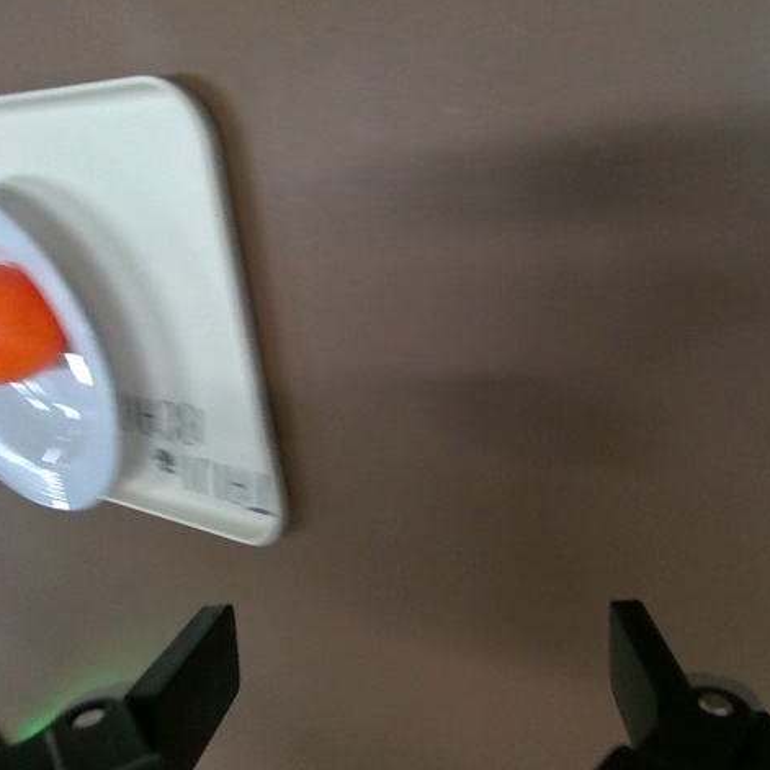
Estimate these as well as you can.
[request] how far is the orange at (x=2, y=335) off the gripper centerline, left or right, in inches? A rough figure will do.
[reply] left by 10 inches
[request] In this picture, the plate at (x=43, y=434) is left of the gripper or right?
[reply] left
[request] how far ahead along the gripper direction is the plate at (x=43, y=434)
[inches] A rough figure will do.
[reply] approximately 13 inches
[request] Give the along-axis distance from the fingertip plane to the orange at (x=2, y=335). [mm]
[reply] approximately 212 millimeters
